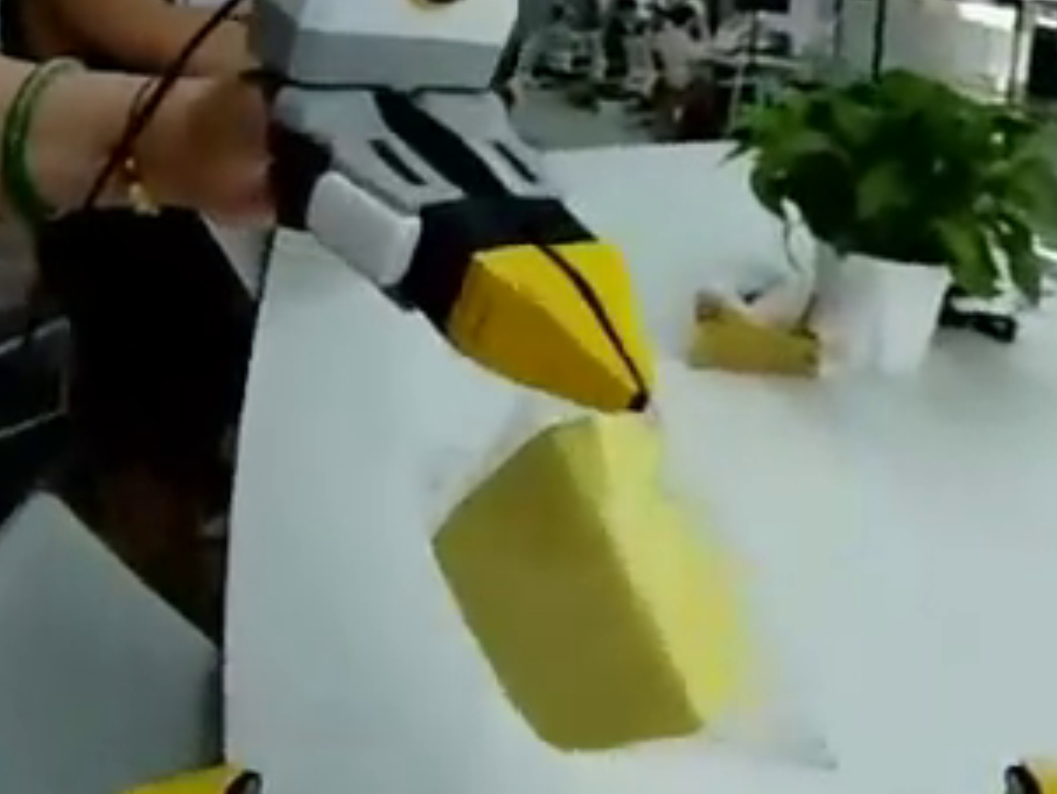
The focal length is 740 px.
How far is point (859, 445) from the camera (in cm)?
64.8
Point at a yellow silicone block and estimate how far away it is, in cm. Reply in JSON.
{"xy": [596, 592], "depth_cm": 19.1}
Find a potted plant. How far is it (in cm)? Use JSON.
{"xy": [929, 190], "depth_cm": 62.9}
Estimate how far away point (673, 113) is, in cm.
532.1
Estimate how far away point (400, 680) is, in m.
0.423
